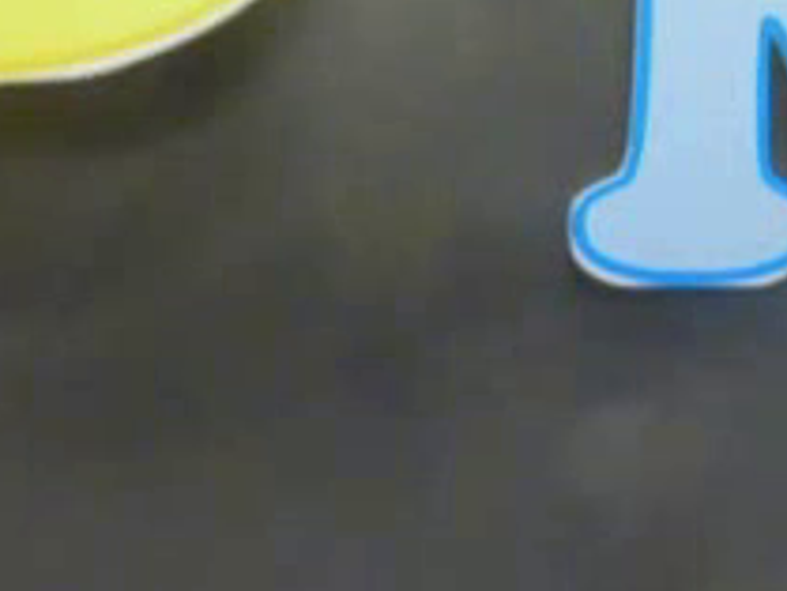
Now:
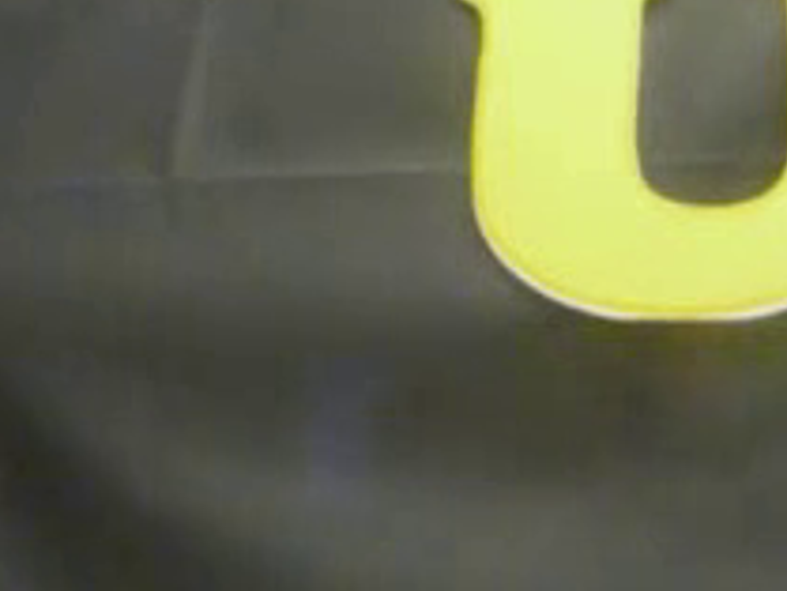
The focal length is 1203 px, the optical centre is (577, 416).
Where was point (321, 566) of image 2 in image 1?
out of view
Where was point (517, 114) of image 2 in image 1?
out of view
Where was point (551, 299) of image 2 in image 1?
out of view
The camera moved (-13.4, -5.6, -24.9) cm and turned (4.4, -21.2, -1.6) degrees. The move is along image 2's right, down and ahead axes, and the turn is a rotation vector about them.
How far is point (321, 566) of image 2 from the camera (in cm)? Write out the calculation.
Match in image 1: out of view, so can't triangulate
Depth ≈ 83.3 cm
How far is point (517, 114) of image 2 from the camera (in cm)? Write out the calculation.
Match in image 1: out of view, so can't triangulate
Depth ≈ 82.5 cm
